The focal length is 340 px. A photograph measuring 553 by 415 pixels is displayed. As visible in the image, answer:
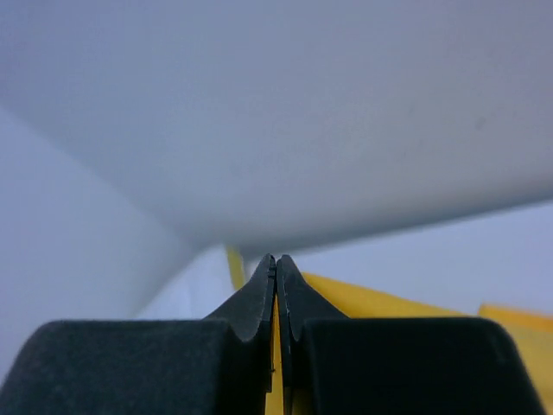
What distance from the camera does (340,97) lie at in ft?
1.396

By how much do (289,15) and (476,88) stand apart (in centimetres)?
21.7

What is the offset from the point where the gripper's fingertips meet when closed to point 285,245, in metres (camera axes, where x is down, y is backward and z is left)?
(0.059, -0.625, -0.013)

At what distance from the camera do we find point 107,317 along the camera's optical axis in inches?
30.23

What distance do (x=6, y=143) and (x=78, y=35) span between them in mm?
354

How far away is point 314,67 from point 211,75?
0.491 ft

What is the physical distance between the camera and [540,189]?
43.6cm

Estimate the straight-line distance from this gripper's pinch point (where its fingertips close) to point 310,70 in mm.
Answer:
327

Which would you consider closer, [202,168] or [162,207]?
[202,168]

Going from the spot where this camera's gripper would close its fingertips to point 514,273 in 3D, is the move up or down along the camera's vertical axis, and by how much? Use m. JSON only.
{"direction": "down", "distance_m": 0.052}

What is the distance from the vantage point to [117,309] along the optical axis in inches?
30.96

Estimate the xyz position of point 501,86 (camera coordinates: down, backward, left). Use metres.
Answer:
(-0.130, -0.352, -0.231)

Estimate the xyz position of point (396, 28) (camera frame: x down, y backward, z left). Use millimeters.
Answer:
(-184, -341, -117)

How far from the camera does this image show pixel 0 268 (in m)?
0.647

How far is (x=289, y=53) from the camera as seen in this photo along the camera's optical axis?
40.1cm

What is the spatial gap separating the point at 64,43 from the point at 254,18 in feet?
1.059

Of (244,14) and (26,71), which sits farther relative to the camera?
(26,71)

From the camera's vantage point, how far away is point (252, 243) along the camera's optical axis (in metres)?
0.819

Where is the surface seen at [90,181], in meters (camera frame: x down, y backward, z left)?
(-0.065, -0.791, 0.447)

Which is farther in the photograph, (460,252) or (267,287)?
(460,252)

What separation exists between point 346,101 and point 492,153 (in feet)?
0.633

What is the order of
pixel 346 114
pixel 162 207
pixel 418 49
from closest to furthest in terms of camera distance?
pixel 418 49, pixel 346 114, pixel 162 207

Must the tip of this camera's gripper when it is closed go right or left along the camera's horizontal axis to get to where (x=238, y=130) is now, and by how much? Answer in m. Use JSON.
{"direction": "left", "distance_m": 0.065}

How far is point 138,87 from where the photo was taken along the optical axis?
52.9 cm

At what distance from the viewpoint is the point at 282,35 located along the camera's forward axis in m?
0.387

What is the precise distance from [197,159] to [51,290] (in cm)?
42.2

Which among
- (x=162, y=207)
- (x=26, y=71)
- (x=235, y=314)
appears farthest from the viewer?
(x=162, y=207)
